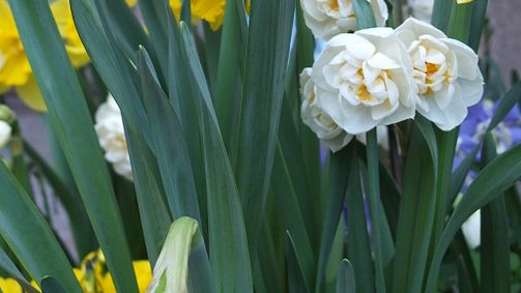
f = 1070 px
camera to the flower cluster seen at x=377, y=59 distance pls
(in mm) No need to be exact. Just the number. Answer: 417
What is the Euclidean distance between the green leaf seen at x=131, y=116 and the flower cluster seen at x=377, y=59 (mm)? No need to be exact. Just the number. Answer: 102
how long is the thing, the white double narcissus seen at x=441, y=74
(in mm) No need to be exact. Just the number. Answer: 45
